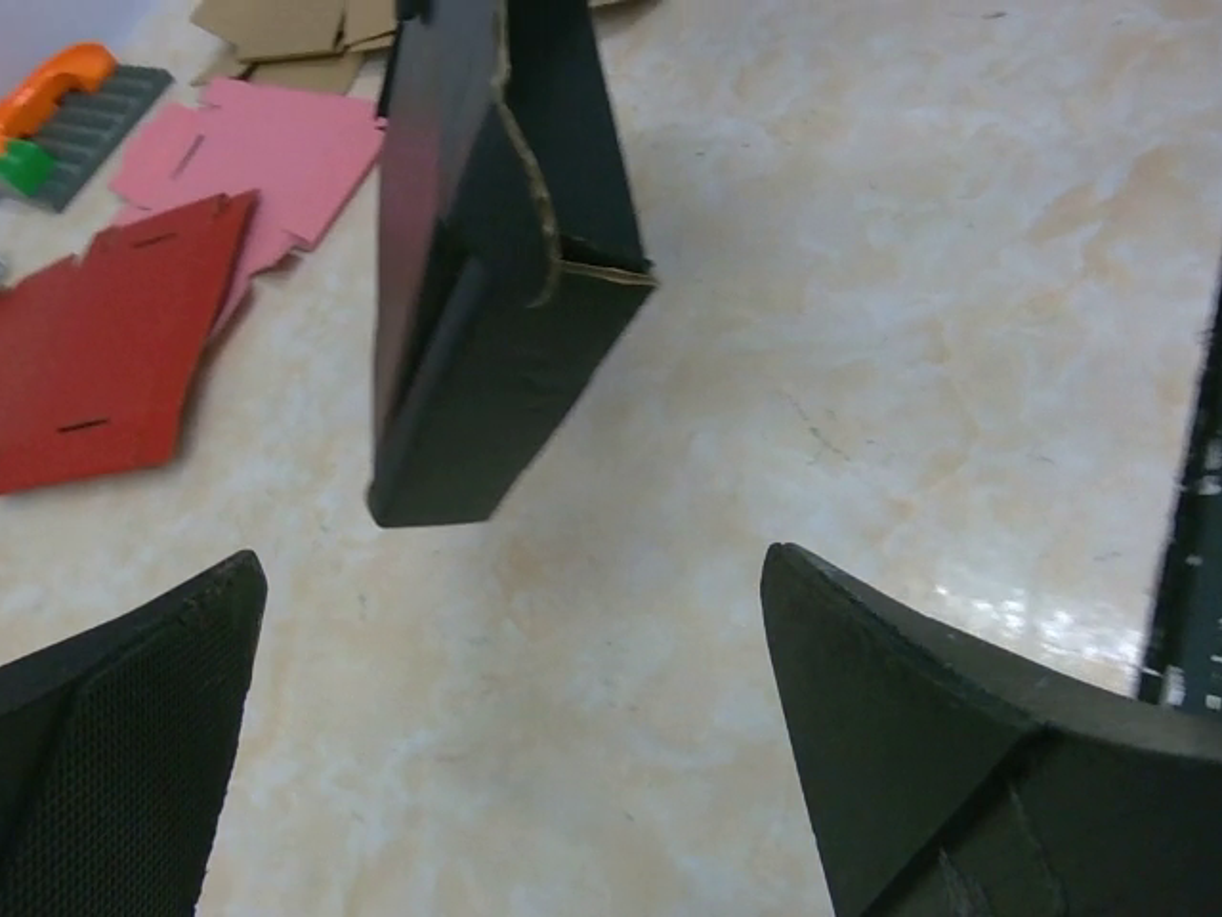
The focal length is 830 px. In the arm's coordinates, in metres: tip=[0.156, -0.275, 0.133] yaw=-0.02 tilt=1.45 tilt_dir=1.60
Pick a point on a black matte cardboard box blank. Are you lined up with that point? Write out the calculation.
Black matte cardboard box blank: pixel (518, 281)
Spot straight below the gripper: (675, 727)
Gap right in the picture ≈ 0.020 m, ignoring height (the point only appears left of the landing spot because of the viewpoint)
Gap up in the picture ≈ 0.018 m
Picture right, in the arm's axes = (cos(yaw), sin(yaw)) = (cos(-0.02), sin(-0.02)) = (1.000, -0.020)
Picture up, in the arm's axes = (-sin(yaw), cos(yaw)) = (0.020, 1.000)
Move = gap right × picture right + gap up × picture up = 0.020 × (1.000, -0.020) + 0.018 × (0.020, 1.000) = (0.020, 0.018) m
New position = tip + move = (0.156, -0.275) + (0.020, 0.018) = (0.176, -0.257) m
Length of the move = √(0.020² + 0.018²) = 0.027 m
Lined up (within 0.02 m)? 0.027 ≥ 0.02, so no
